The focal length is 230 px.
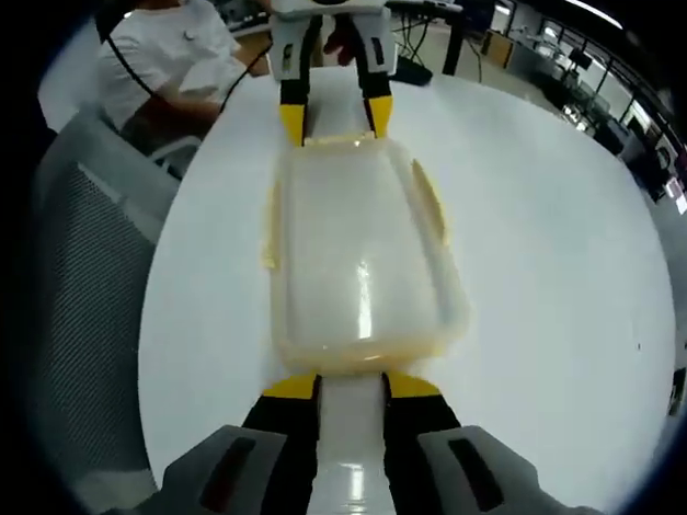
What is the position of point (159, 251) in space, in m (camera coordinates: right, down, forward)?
(-0.169, -0.007, 0.163)

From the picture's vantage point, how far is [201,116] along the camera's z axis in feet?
1.154

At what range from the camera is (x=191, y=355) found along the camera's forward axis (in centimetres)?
12.8

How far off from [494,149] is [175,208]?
13.54 inches

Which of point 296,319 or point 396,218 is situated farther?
point 396,218

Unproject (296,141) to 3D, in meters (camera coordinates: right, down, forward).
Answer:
(-0.043, -0.105, 0.190)

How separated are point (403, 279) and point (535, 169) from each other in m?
0.231

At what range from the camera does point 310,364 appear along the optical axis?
0.413ft

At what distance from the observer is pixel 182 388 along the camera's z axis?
0.118m

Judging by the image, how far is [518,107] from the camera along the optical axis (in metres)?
0.264

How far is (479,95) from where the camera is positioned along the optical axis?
0.264 m

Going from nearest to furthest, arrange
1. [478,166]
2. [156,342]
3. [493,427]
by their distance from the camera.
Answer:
[493,427] < [156,342] < [478,166]

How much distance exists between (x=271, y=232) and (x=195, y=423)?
156 millimetres

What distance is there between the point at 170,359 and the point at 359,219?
18.0 cm

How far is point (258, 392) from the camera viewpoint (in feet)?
0.393

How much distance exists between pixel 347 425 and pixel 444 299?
99mm

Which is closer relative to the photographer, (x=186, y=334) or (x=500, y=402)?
(x=500, y=402)

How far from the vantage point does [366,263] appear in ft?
0.493

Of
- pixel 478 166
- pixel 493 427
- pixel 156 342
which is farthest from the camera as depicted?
pixel 478 166

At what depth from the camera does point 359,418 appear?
0.112m

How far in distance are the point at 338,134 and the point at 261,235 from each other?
12.6 cm

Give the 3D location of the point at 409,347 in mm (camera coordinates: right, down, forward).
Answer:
(39, 54, 127)

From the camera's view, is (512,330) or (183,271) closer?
(512,330)
